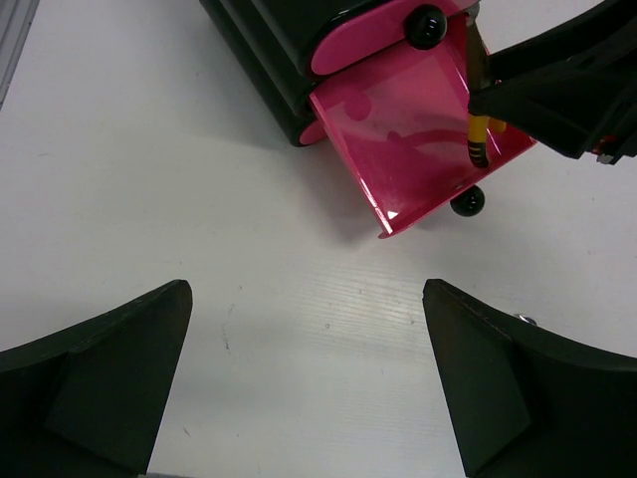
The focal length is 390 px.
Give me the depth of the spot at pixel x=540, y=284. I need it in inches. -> 16.1 inches.
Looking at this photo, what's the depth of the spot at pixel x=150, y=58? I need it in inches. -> 16.2 inches.
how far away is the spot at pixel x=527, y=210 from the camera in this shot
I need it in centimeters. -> 42.6 centimeters.
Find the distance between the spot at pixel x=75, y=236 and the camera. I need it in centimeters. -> 36.3 centimeters.
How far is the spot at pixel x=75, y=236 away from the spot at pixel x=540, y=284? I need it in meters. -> 0.470 meters.
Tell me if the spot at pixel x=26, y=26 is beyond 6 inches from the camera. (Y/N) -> Y.
